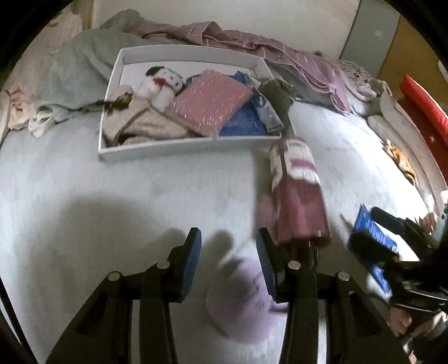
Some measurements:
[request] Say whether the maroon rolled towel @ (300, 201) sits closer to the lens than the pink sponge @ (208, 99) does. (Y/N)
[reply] Y
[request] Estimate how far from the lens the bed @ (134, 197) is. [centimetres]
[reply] approximately 15.3 cm
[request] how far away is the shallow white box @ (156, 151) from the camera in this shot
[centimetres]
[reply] approximately 18.1 cm
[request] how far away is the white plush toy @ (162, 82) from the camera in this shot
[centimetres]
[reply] approximately 17.6 cm
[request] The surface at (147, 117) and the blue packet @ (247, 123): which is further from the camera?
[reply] the blue packet @ (247, 123)
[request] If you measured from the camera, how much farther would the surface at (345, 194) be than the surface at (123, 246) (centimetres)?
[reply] approximately 10.2 cm
